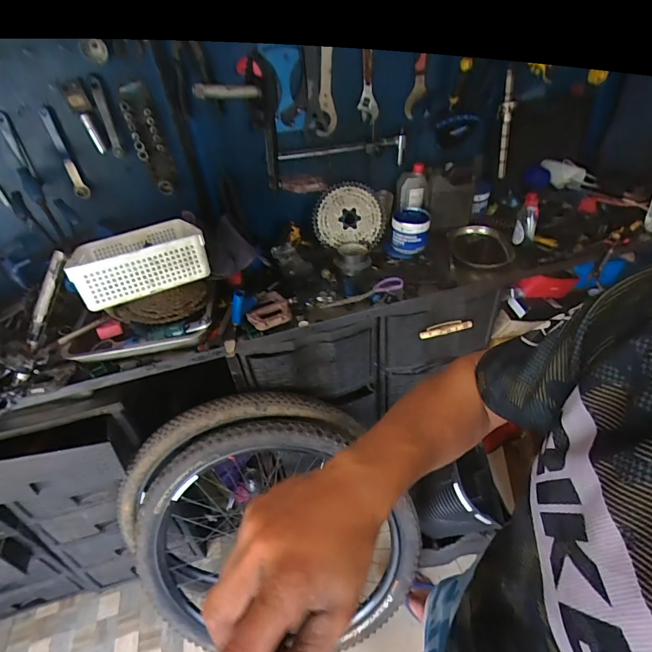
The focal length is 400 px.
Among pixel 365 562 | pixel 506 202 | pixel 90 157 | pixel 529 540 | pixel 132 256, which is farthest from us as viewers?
pixel 506 202

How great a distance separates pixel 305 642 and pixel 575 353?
0.830ft

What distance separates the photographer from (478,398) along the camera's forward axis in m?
0.401

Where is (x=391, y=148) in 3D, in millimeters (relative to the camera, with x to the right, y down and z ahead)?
(193, -523, 1172)

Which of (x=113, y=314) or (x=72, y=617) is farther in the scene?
(x=72, y=617)

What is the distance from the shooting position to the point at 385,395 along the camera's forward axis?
111.8 centimetres

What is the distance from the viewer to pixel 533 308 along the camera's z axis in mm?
1188

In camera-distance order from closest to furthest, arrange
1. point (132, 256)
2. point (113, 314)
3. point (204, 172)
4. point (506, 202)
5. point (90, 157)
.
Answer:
point (132, 256)
point (113, 314)
point (90, 157)
point (204, 172)
point (506, 202)

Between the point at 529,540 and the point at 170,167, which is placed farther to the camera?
the point at 170,167

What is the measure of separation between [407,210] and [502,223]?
285 millimetres

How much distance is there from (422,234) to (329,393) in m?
0.501

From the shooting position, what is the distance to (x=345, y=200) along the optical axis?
110.9 centimetres

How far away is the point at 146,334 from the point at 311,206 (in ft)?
1.764

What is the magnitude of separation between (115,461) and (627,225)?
1.378m

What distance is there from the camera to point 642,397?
0.692 ft

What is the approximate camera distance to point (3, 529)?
1.015 metres

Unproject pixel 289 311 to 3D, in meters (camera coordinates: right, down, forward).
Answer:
(-0.085, -0.033, 0.921)

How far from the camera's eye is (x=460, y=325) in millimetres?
1017

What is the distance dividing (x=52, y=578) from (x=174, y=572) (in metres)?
0.410

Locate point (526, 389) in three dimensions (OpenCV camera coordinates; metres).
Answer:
(0.166, 0.053, 0.331)

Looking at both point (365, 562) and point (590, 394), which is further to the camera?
point (365, 562)

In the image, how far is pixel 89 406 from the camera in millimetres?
923

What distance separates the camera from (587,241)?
1038 mm
